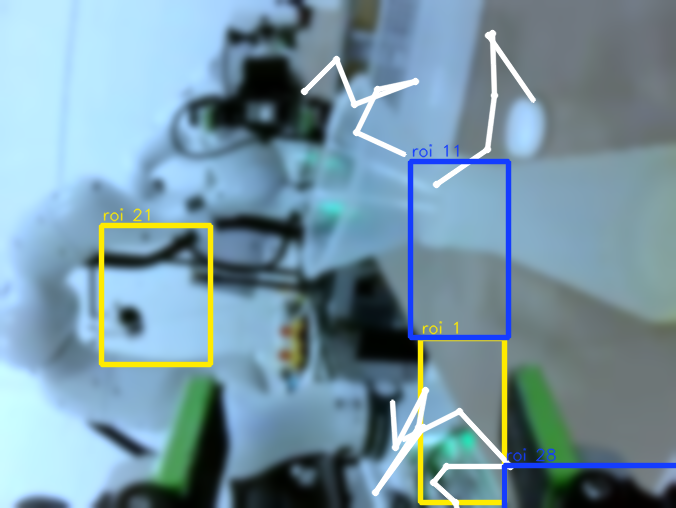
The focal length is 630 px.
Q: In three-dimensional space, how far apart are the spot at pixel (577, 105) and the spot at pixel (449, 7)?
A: about 0.253m
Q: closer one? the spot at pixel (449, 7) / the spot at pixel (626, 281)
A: the spot at pixel (626, 281)
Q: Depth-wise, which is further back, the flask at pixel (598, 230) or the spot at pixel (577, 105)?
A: the spot at pixel (577, 105)
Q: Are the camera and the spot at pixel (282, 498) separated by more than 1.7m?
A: yep
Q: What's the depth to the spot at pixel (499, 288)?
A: about 0.587m
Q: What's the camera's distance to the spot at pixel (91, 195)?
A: about 0.787m
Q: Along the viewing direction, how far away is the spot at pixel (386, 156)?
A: about 0.289m
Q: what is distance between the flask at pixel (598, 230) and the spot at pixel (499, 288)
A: about 0.296m
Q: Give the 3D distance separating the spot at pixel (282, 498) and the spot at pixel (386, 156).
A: about 2.614m
